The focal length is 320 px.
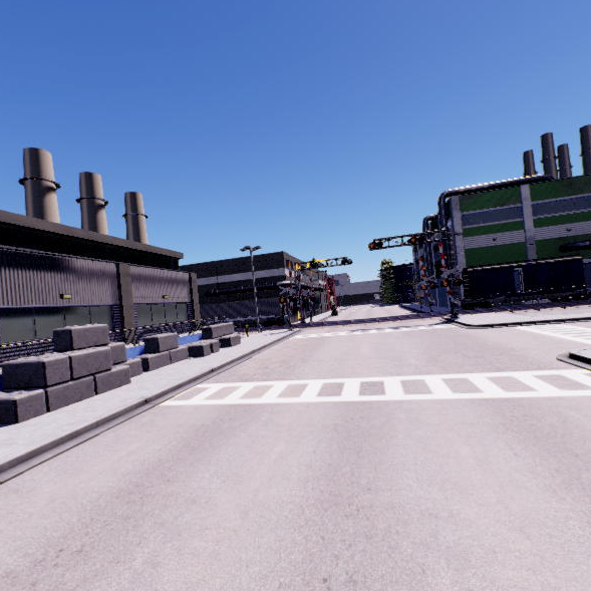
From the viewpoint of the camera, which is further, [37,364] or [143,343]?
[143,343]

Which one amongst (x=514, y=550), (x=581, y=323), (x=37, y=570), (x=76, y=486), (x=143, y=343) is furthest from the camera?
(x=581, y=323)

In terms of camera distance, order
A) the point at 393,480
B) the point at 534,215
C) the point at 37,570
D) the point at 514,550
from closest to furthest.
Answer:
the point at 514,550, the point at 37,570, the point at 393,480, the point at 534,215

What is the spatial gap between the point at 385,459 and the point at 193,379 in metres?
10.6

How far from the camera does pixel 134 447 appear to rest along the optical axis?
784 cm

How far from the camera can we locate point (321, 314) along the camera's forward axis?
7377 centimetres

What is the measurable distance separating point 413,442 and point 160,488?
16.7ft

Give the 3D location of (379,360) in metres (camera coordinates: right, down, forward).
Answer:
(4.10, 3.22, 15.68)

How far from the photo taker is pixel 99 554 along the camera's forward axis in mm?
4273

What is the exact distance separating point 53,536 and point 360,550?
4557 millimetres

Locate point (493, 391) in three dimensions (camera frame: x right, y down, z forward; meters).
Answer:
(5.82, 2.86, 9.50)

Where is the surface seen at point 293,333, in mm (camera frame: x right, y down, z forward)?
(-242, 4068, 33647)

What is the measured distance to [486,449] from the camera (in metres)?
6.19

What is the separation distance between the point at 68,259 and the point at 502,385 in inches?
775

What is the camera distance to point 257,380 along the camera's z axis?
13845mm

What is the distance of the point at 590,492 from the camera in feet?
15.3

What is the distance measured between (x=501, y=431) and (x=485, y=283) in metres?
35.1

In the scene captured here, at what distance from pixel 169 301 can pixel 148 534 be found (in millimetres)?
21134

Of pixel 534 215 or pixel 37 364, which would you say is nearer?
pixel 37 364

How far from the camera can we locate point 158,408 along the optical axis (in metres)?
11.0

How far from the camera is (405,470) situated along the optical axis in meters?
5.70

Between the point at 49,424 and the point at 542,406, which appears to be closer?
the point at 542,406

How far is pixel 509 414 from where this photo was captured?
7.71 metres
